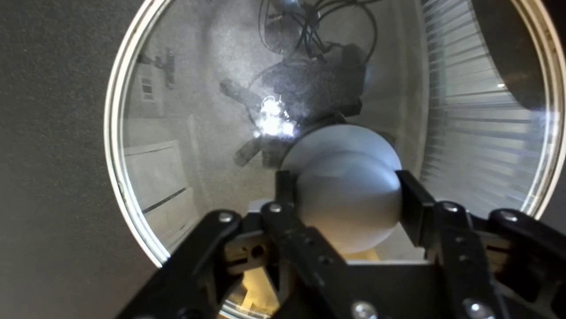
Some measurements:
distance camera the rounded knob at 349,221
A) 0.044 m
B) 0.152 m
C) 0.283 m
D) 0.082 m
B)

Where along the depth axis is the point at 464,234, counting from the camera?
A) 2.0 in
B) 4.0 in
B)

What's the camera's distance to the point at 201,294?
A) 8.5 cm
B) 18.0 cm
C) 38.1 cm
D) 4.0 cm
A)

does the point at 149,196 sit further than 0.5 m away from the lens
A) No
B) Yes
A)

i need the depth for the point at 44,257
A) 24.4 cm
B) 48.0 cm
A)

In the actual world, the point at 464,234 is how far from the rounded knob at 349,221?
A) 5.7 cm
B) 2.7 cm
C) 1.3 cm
A)

